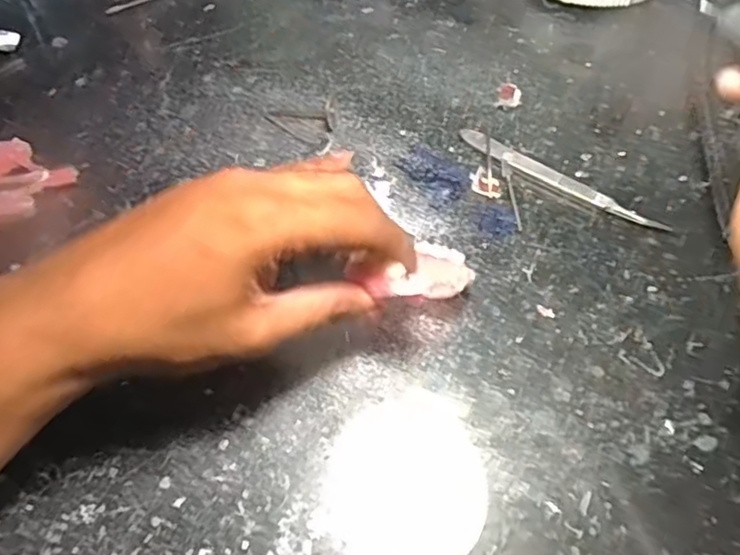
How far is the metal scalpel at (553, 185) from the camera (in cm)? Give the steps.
Edge pixels: (461, 130), (670, 233)
Physical span ≈ 14.2 cm
Apparent span = √((670 - 461)² + (233 - 130)²) = 233 px
Focal length ≈ 650 px
Depth = focal length · physical span / apparent span = 650 · 14.2 / 233 = 39.6 cm
